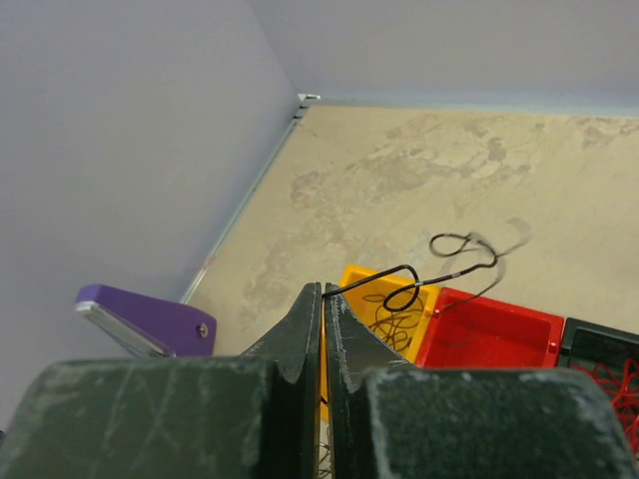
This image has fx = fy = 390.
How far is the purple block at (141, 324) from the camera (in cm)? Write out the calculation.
True size ≈ 20.0 cm
Opposite edges: (75, 309), (213, 342)
Size in the image = sqrt((213 - 75)^2 + (342 - 309)^2) = 142 px
Distance from the camera = focal length * true size / size in the image = 390 * 20.0 / 142 = 54.9 cm
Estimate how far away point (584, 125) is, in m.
0.549
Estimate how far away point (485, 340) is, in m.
0.457
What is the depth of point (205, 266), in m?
0.724
